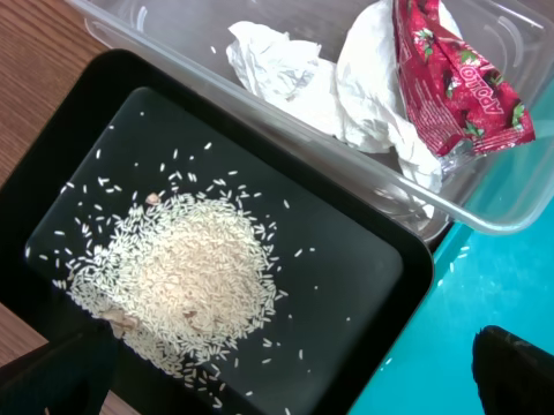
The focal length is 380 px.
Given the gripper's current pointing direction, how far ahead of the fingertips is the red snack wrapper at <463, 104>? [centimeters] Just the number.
14.4
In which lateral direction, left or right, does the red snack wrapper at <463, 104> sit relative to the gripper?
right
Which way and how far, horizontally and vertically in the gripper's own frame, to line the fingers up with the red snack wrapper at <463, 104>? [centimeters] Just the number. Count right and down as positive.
(9.4, -3.3)
